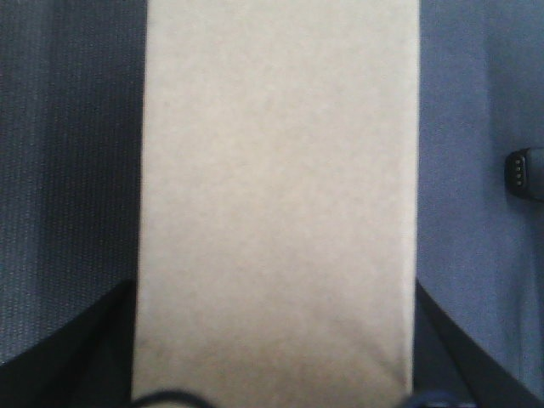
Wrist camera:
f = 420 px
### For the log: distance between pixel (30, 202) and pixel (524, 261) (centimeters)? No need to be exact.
~40 centimeters

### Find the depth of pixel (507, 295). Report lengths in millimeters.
~369 millimeters

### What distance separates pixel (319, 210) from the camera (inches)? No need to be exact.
~3 inches

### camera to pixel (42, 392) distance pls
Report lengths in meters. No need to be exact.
~0.06 meters

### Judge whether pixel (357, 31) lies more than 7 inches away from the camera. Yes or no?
No

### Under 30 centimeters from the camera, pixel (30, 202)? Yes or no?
Yes

